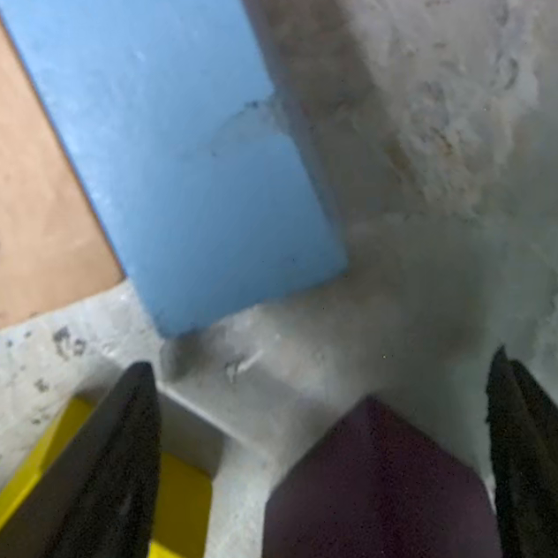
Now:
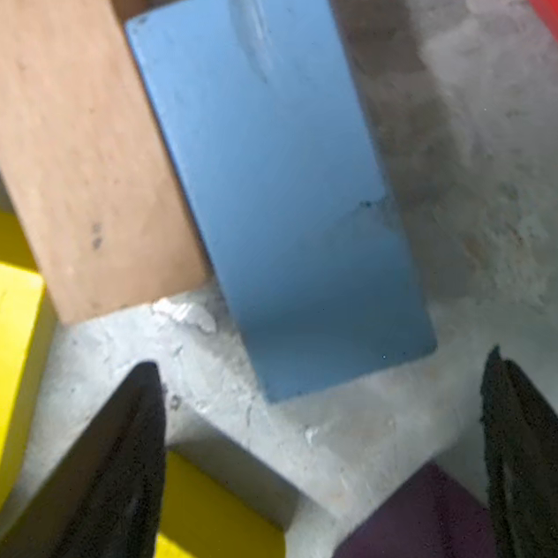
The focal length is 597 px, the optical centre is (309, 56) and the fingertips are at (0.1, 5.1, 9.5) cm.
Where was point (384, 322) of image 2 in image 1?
[289, 237]
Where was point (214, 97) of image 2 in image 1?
out of view
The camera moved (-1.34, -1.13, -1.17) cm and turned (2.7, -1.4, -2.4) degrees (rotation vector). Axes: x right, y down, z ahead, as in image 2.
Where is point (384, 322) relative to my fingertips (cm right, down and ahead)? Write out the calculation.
Match in image 1: (289, 237)
Lens distortion: small
Without the rotation = (289, 237) rotated by (-2.7, 1.4, 2.4) degrees = (295, 267)
Disparity in x = 295 - 384 = -89 px
Pixels from centre = 295 - 309 = -14 px
Depth = (focal length * move right - pixels from centre * move ahead) / disparity = (597 * (-1.34) - (-14) * (-1.17)) / (-89) = (-799.98 - 16.38) / (-89) = -816.36 / (-89) = 9.2 cm
Right of the camera ~ 1.1 cm
Down from the camera ~ 3.8 cm
From the fingertips = (right, down, depth) - fingertips = (1.1, 3.8, 9.2) - (0.1, 5.1, 9.5) = (1.0, -1.3, -0.3) cm
If I closed now, would that point be between the fingertips? maybe
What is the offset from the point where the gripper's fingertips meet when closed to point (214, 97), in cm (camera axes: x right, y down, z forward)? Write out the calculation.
Match in image 1: out of view, so can't triangulate
Estimated depth ~ 8.3 cm
Right of the camera = (x - centre x) * depth / focal length = (214 - 309) * 8.3 / 597 = -1.3 cm
Down from the camera = (y - centre y) * depth / focal length = (97 - 56) * 8.3 / 597 = 0.6 cm
From the fingertips = (right, down, depth) - fingertips = (-1.3, 0.6, 8.3) - (0.1, 5.1, 9.5) = (-1.4, -4.5, -1.2) cm
If I closed now, would that point be between the fingertips? no
